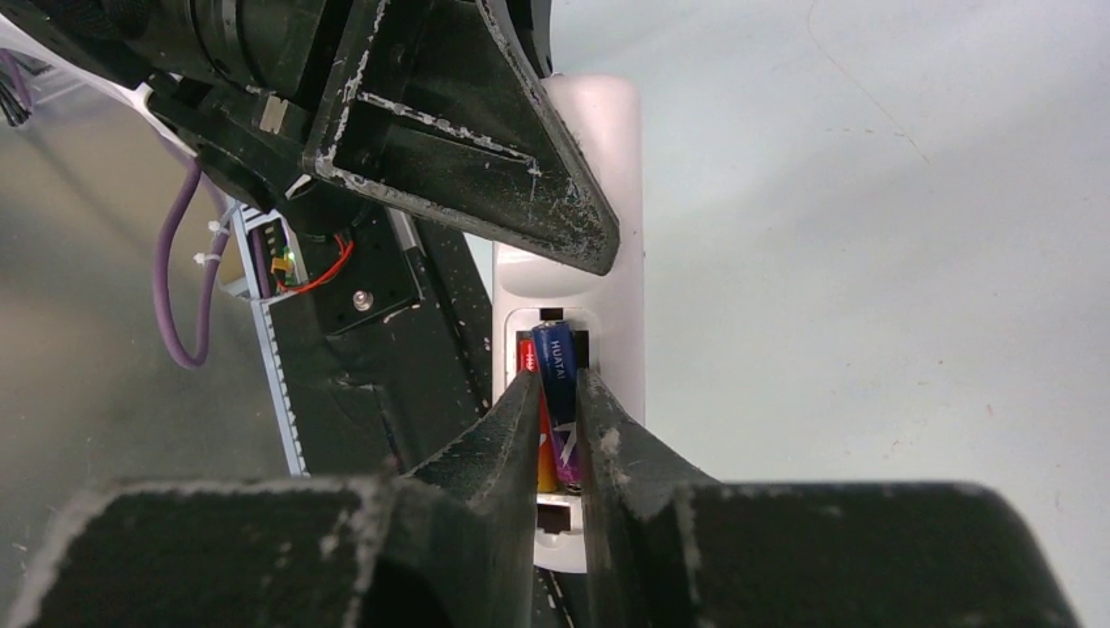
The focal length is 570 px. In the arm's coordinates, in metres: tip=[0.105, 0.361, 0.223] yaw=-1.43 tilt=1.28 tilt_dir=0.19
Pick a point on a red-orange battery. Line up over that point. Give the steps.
Red-orange battery: at (525, 349)
Spot straight below the gripper: (614, 474)
Error right in the image ≈ -0.009 m
Error up in the image ≈ 0.009 m
Image right, in the arm's axes = (cos(yaw), sin(yaw)) = (cos(-1.43), sin(-1.43)) = (0.140, -0.990)
Image up, in the arm's axes = (-sin(yaw), cos(yaw)) = (0.990, 0.140)
Move = error right · image right + error up · image up = -0.009 · (0.140, -0.990) + 0.009 · (0.990, 0.140) = (0.008, 0.010) m
New position = tip + move = (0.105, 0.361) + (0.008, 0.010) = (0.113, 0.371) m
Distance to move = √(0.008² + 0.010²) = 0.013 m
Lined up already (within 0.02 m)? 0.013 < 0.02, so yes
